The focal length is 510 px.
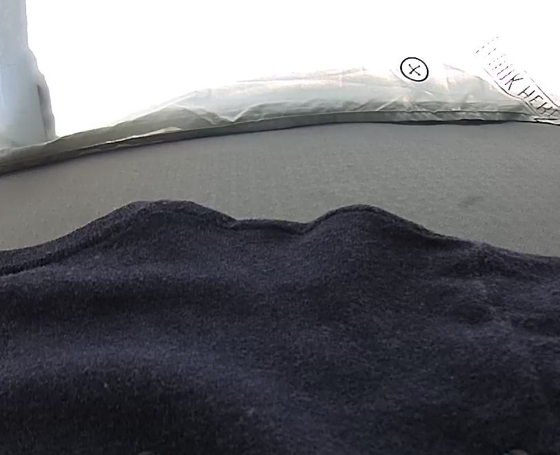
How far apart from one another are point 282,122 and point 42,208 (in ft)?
0.750

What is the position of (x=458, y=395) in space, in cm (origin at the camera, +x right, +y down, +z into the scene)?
(5.8, 5.4, 15.4)

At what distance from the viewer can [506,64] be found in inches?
19.72

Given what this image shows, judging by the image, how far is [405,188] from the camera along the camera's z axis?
0.340m

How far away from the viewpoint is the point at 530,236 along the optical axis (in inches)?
10.87

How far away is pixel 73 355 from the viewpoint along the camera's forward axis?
184 millimetres

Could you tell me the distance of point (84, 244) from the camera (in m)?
0.273

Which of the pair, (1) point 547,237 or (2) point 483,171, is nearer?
(1) point 547,237

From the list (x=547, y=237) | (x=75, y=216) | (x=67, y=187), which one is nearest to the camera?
(x=547, y=237)

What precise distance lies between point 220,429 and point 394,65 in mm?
445

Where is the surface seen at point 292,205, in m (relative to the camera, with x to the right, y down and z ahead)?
(0.007, -0.014, 0.325)

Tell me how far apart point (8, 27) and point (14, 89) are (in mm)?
63

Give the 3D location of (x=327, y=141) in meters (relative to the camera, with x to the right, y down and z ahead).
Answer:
(0.040, -0.074, 0.439)

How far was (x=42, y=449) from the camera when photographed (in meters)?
0.149

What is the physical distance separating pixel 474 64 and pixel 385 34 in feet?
0.334

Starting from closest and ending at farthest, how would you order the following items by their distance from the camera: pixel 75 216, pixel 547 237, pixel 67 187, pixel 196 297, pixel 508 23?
pixel 196 297 → pixel 547 237 → pixel 75 216 → pixel 67 187 → pixel 508 23

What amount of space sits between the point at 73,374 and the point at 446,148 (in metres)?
0.350

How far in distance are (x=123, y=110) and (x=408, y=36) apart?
11.17 inches

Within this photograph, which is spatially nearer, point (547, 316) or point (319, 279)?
point (547, 316)

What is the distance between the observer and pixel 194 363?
0.175 m

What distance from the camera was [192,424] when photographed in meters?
0.147

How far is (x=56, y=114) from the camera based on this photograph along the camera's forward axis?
17.95 inches

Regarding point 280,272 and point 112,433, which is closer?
point 112,433
